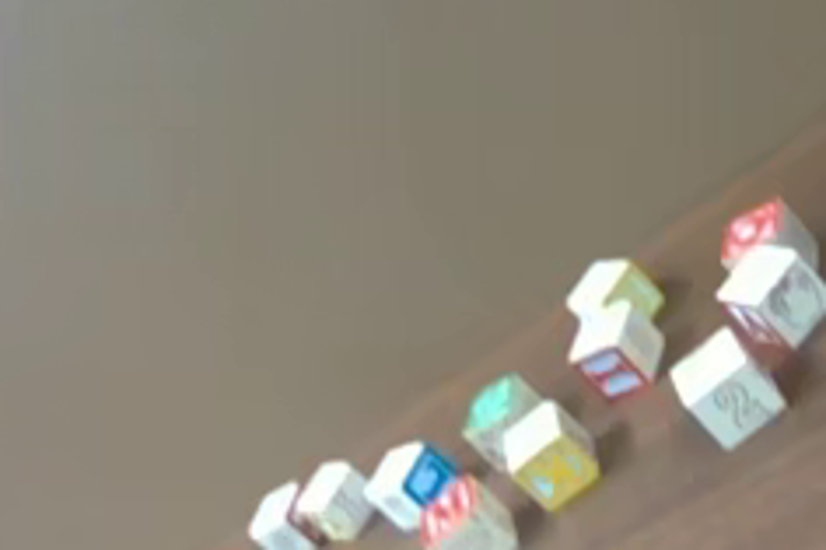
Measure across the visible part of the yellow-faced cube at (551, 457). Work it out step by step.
Physical size ≈ 4.0 cm
Edge pixels: (518, 424), (583, 489)
Size in the image = √((583 - 518)² + (489 - 424)²) = 92 px
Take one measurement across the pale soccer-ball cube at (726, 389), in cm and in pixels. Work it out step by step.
Physical size ≈ 3.8 cm
Edge pixels: (697, 351), (756, 430)
Size in the image = √((756 - 697)² + (430 - 351)²) = 99 px
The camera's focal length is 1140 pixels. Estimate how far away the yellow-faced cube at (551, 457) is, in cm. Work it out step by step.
Distance from the camera = focal length × physical size / size in the image = 1140 × 4.0 / 92 = 49.6 cm
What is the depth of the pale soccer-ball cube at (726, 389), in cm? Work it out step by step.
Distance from the camera = focal length × physical size / size in the image = 1140 × 3.8 / 99 = 43.8 cm
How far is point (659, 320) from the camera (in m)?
0.567
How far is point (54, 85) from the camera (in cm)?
62.5
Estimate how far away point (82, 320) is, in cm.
69.4
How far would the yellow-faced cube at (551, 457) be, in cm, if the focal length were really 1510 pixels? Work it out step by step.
Distance from the camera = focal length × physical size / size in the image = 1510 × 4.0 / 92 = 65.7 cm
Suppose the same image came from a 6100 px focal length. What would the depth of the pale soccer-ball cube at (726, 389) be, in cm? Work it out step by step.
Distance from the camera = focal length × physical size / size in the image = 6100 × 3.8 / 99 = 234.1 cm
